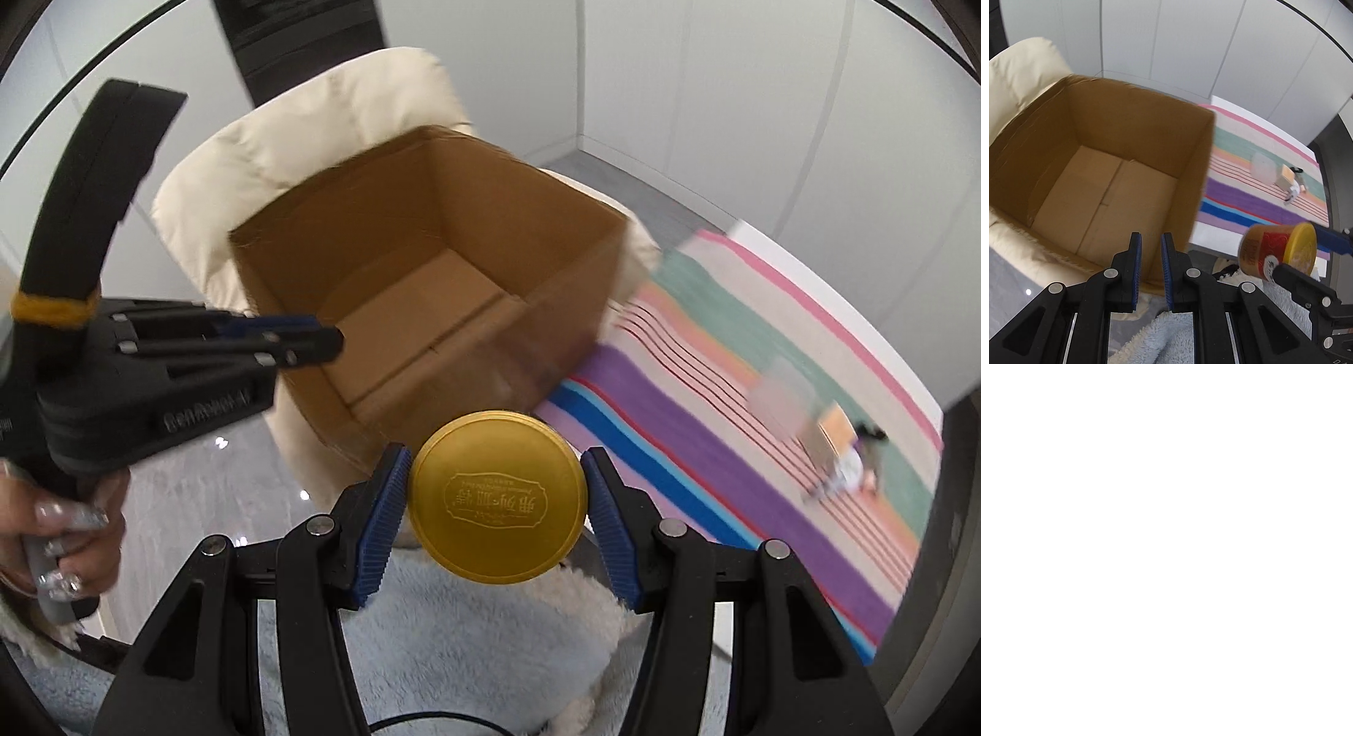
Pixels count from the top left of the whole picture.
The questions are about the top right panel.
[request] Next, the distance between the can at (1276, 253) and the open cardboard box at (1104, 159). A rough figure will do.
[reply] 0.43 metres
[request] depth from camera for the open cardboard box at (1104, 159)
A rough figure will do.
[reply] 0.44 metres
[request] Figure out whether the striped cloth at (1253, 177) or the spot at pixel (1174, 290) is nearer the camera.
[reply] The spot at pixel (1174, 290)
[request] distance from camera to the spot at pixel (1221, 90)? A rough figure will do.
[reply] 1.16 metres
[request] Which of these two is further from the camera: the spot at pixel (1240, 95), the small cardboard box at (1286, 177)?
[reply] The spot at pixel (1240, 95)
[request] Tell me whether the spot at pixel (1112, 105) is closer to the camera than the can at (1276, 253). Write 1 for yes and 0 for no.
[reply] 0
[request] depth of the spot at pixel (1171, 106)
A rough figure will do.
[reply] 0.29 metres
